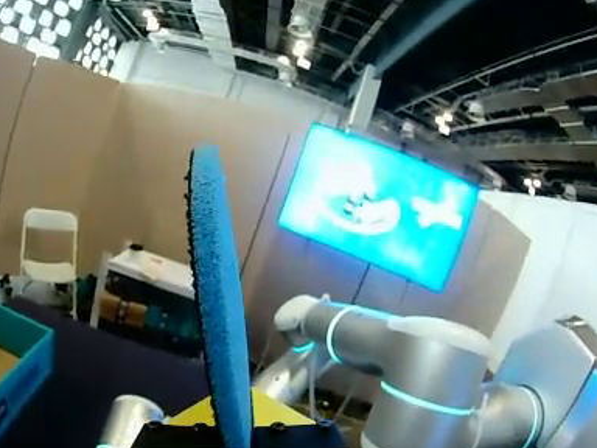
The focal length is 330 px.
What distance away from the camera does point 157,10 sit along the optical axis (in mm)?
5113

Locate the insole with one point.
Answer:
(216, 352)

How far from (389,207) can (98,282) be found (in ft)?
5.690

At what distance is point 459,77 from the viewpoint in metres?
4.607

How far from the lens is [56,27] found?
12.609 ft

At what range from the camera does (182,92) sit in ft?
7.328

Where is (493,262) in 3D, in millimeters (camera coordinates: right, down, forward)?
(1597, 249, 2319)

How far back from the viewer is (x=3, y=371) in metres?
0.500

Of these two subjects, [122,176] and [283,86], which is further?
[283,86]

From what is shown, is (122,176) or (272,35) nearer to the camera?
(122,176)

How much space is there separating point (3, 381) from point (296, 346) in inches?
24.33

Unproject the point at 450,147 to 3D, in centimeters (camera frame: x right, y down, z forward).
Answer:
(354.2, -183.1, 692.5)

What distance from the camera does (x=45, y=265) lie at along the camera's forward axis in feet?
5.921

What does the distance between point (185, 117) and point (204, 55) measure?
5406mm

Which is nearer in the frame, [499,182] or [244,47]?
[244,47]

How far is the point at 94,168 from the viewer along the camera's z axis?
2.251 meters

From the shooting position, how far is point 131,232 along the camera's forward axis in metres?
2.267

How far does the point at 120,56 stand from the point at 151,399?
25.756ft
